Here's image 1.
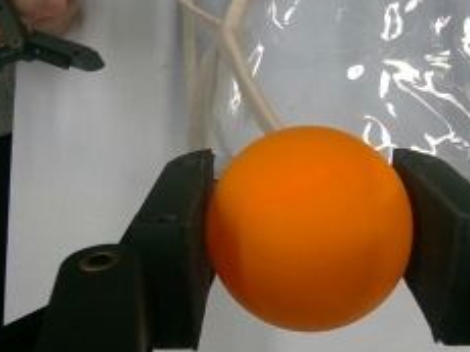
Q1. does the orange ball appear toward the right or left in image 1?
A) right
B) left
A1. A

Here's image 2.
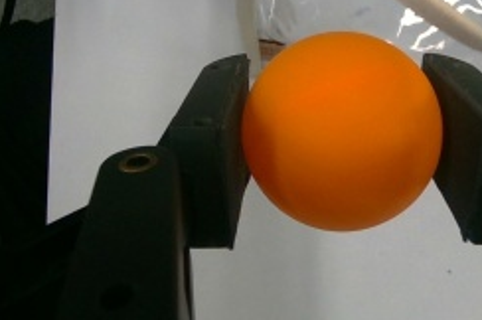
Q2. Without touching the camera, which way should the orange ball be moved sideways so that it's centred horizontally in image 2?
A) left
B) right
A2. A

